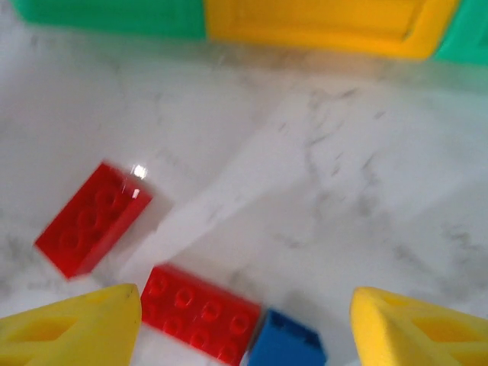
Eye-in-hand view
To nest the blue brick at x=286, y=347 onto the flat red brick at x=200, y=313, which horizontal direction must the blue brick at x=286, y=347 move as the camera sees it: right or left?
left
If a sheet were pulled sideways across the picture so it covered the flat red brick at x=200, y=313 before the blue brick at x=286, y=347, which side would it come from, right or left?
left
